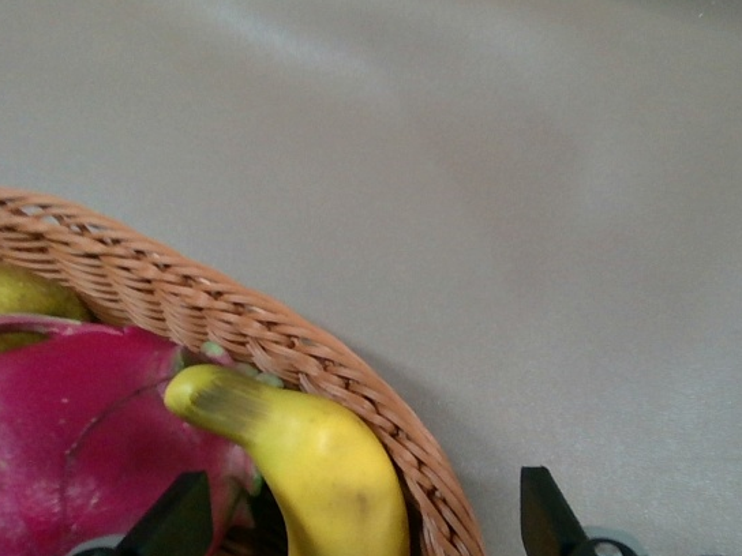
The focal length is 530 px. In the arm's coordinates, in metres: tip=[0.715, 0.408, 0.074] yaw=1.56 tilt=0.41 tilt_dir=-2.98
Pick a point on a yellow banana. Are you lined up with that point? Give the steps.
Yellow banana: pixel (325, 496)
Going straight down, the gripper lands at: (366, 485)
Offset right in the image ≈ -0.012 m
Offset up in the image ≈ -0.002 m
Image right, in the arm's axes = (cos(yaw), sin(yaw)) = (cos(1.56), sin(1.56)) = (0.011, 1.000)
Image up, in the arm's axes = (-sin(yaw), cos(yaw)) = (-1.000, 0.011)
Move = offset right * image right + offset up * image up = -0.012 * (0.011, 1.000) + (-0.002) * (-1.000, 0.011) = (0.002, -0.012) m
New position = tip + move = (0.715, 0.408) + (0.002, -0.012) = (0.717, 0.396) m
Length of the move = sqrt(0.002^2 + (-0.012)^2) = 0.012 m
Lined up (within 0.02 m)? 0.012 < 0.02, so yes
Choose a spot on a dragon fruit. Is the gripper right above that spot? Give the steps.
Dragon fruit: pixel (59, 442)
Going straight down, the gripper lands at: (366, 485)
Offset right in the image ≈ -0.084 m
Offset up in the image ≈ 0.014 m
Image right, in the arm's axes = (cos(yaw), sin(yaw)) = (cos(1.56), sin(1.56)) = (0.011, 1.000)
Image up, in the arm's axes = (-sin(yaw), cos(yaw)) = (-1.000, 0.011)
Move = offset right * image right + offset up * image up = -0.084 * (0.011, 1.000) + 0.014 * (-1.000, 0.011) = (-0.015, -0.084) m
New position = tip + move = (0.715, 0.408) + (-0.015, -0.084) = (0.700, 0.324) m
Length of the move = sqrt((-0.015)^2 + (-0.084)^2) = 0.085 m
Lined up (within 0.02 m)? 0.085 >= 0.02, so no
